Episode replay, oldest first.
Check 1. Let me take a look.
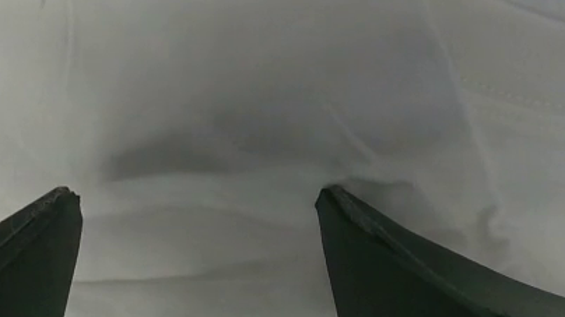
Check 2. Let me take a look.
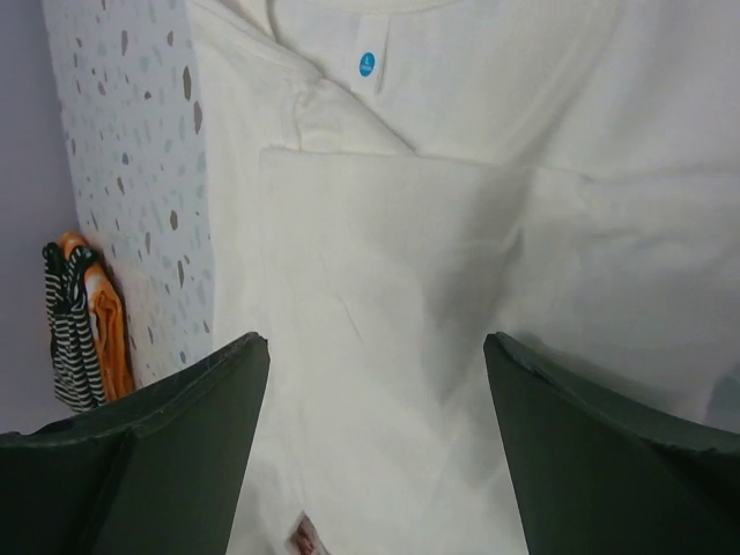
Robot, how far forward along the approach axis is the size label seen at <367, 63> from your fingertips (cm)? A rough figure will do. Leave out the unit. 10
